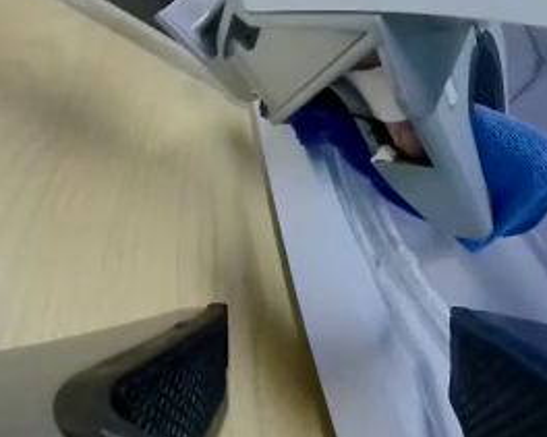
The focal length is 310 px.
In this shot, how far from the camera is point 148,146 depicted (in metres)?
0.156

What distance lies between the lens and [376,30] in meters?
0.059

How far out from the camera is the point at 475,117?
114 millimetres

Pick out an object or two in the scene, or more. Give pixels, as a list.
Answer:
- glass plate (355, 330)

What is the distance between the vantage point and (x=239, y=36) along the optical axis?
0.290 feet

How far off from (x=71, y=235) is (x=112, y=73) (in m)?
0.110

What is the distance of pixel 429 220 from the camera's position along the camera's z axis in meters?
0.135

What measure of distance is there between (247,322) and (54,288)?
73mm

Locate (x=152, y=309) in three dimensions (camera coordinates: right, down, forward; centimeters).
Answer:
(-4.4, 3.4, 11.5)

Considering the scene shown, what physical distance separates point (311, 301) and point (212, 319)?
5.9cm

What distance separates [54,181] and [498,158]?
188 millimetres

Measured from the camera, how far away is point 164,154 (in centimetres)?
16.0

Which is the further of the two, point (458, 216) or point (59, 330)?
point (458, 216)

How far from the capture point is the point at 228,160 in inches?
7.29

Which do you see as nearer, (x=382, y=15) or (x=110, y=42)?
(x=382, y=15)

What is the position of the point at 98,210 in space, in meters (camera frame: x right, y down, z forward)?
(-0.071, -0.001, 0.123)

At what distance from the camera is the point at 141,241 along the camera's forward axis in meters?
0.128

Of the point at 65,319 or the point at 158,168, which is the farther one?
the point at 158,168
